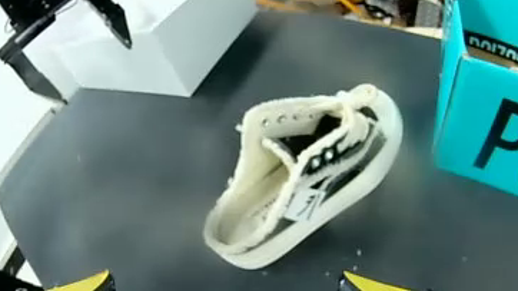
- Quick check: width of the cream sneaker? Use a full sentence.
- Side to side, the width of the cream sneaker is about 5 inches.
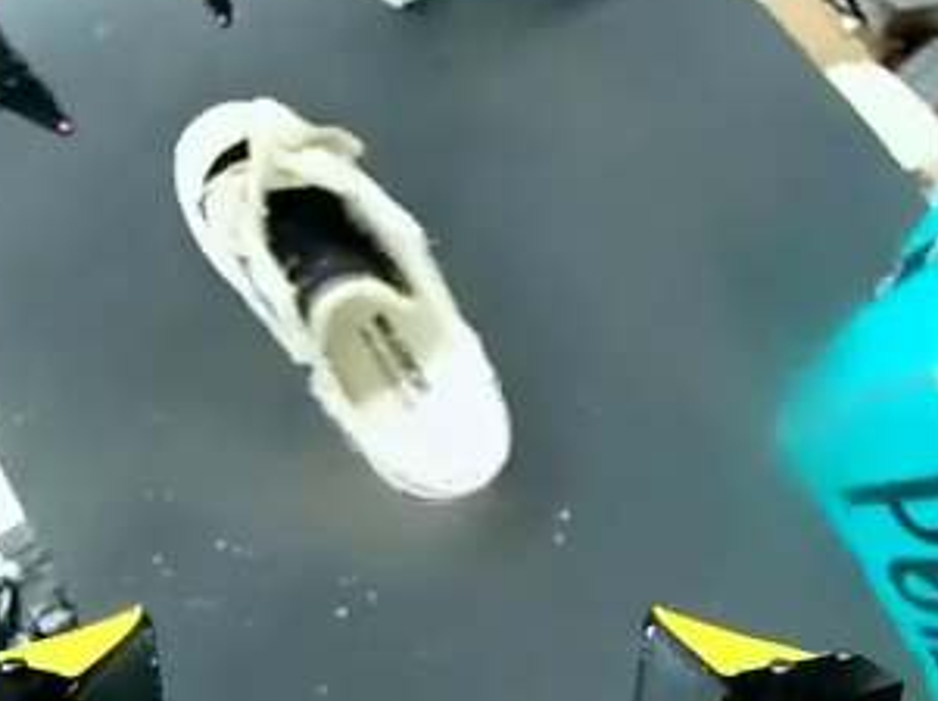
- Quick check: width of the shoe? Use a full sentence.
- Side to side, the width of the shoe is about 3 inches.
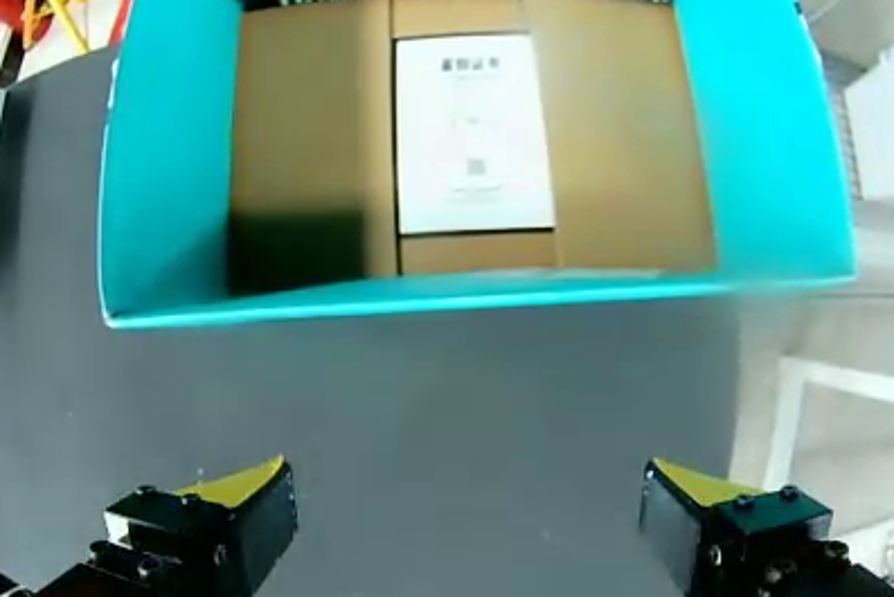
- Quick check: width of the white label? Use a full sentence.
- Side to side, the width of the white label is about 4 inches.
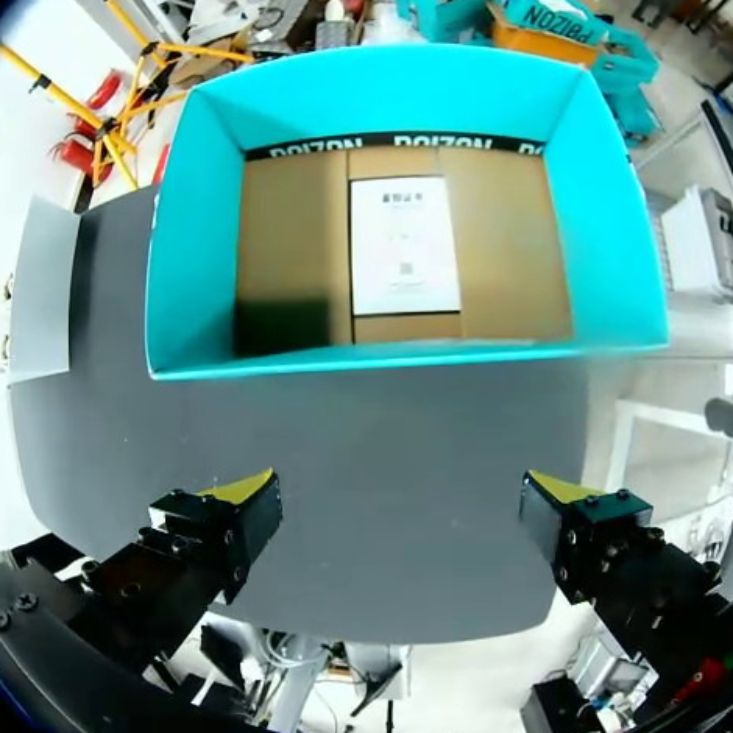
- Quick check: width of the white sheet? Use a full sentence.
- Side to side, the width of the white sheet is about 4 inches.
